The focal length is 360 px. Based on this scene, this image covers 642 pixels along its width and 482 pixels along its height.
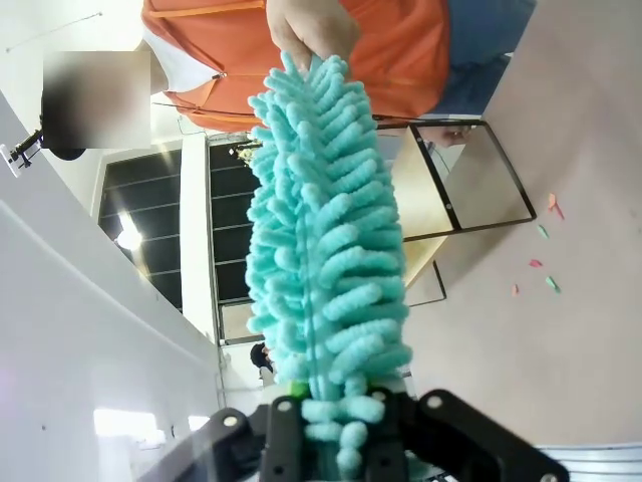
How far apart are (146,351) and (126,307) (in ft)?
1.72

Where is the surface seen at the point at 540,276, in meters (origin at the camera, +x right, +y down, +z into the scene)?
(0.355, 0.046, 0.509)

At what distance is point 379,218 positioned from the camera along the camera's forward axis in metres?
0.13

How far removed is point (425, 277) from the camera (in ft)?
3.16

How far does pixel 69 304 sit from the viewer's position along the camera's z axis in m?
1.95

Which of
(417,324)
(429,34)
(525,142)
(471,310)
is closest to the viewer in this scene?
(525,142)

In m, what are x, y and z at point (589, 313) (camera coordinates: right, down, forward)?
(0.377, 0.092, 0.401)

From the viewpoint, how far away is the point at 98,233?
2530 millimetres

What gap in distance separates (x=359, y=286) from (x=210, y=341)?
5.80m

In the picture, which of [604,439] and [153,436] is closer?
[604,439]

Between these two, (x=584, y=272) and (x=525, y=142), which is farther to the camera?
(x=525, y=142)

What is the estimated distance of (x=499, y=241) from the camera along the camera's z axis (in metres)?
0.61

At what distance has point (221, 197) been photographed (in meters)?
6.72

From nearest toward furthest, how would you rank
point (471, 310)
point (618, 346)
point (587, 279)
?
point (618, 346), point (587, 279), point (471, 310)

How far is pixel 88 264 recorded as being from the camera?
7.554 ft

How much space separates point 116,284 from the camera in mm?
2729

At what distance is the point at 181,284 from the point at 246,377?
1910mm

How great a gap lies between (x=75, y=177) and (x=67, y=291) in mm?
4309

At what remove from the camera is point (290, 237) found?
13.5 centimetres

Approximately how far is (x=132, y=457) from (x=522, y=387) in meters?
2.79

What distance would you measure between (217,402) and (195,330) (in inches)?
49.52

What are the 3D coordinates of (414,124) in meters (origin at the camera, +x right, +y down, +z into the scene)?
(0.154, -0.205, 0.556)

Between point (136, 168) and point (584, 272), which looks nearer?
point (584, 272)
